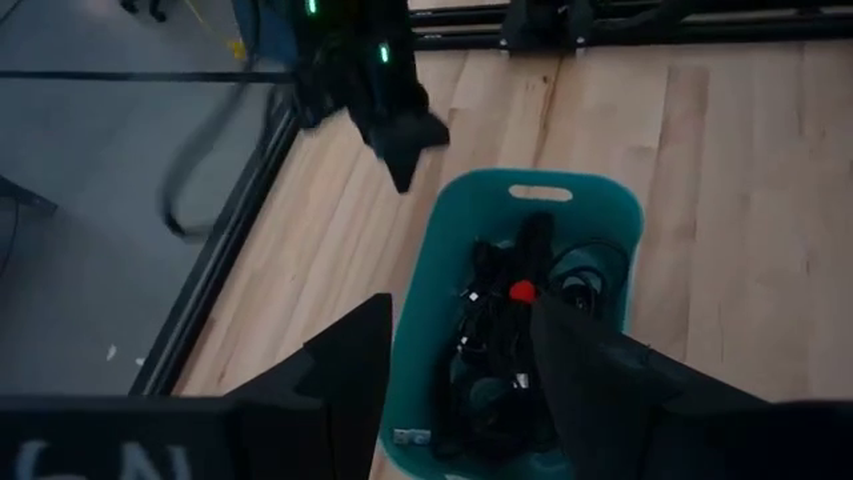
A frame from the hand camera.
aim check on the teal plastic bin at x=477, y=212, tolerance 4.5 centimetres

nope

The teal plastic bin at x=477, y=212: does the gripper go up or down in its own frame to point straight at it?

down

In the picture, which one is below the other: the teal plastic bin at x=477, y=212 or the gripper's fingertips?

the gripper's fingertips

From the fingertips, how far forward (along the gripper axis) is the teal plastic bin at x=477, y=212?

35.1 centimetres

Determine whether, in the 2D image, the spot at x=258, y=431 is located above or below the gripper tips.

below

